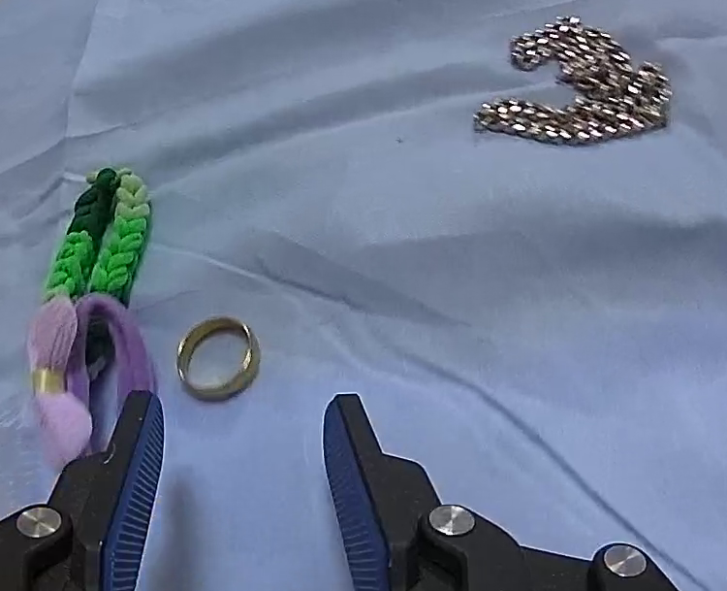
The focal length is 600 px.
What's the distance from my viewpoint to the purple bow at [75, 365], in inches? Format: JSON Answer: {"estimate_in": 5.7}
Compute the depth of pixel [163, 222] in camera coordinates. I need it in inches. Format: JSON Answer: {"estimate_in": 7.3}
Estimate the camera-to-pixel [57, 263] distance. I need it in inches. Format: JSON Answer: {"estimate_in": 6.9}
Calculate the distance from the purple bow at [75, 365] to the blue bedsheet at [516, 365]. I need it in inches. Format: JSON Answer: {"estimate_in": 4.4}
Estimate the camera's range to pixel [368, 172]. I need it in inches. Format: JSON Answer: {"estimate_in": 7.0}
